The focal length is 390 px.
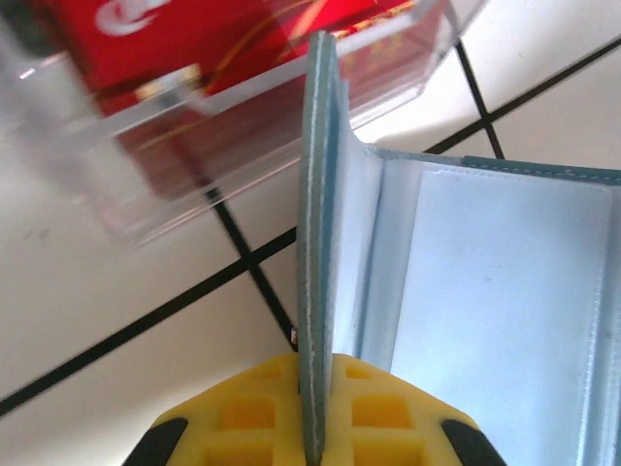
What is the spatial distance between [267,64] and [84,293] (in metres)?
0.072

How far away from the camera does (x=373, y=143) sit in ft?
0.408

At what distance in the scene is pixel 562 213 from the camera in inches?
4.40

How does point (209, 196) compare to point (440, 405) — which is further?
point (209, 196)

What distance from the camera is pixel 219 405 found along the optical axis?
0.225ft

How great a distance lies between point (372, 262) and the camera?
4.75 inches

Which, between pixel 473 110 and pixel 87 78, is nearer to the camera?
pixel 87 78

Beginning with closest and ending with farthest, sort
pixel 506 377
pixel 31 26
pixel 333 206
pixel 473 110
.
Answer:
1. pixel 333 206
2. pixel 31 26
3. pixel 506 377
4. pixel 473 110

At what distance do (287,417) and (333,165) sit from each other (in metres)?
0.043

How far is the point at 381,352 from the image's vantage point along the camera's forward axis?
119 millimetres

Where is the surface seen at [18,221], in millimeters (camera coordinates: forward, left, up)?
(91, 70, 3)

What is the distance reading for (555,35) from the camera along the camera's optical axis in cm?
15.1

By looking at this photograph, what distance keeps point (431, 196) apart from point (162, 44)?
85 millimetres

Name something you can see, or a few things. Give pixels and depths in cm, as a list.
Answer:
- holder (485, 290): 11.5 cm
- tray (78, 147): 9.5 cm

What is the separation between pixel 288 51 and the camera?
0.080m

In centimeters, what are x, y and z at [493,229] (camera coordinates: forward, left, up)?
(11.6, -5.6, 0.2)

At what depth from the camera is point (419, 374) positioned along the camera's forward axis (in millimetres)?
117

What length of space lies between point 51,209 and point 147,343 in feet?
0.137
